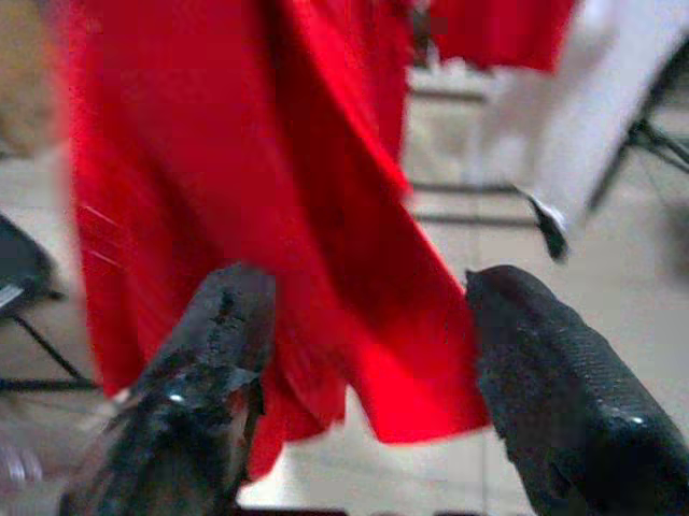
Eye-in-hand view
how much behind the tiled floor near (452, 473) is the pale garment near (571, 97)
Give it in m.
0.167m
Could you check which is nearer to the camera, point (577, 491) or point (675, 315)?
point (577, 491)
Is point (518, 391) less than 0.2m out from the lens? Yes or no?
yes
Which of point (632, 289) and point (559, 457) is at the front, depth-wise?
point (559, 457)
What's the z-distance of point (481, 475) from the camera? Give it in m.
0.733m
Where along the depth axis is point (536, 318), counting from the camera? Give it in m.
0.073m
